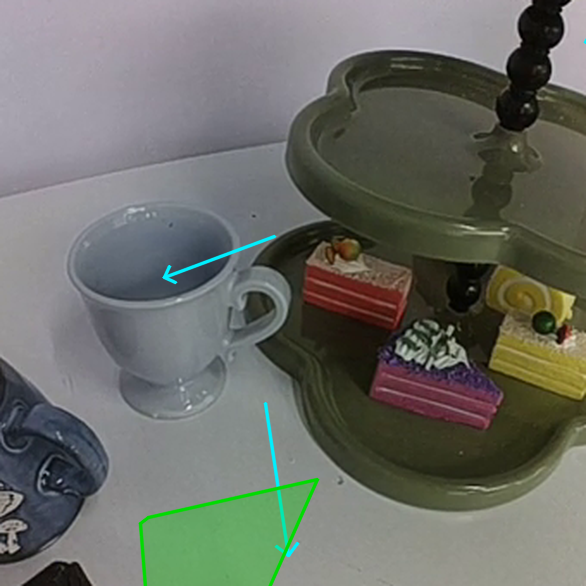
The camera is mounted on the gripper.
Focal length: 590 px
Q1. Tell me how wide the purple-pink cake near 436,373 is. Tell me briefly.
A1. Roughly 72 mm.

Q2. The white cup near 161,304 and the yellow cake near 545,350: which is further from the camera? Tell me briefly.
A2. The yellow cake is further.

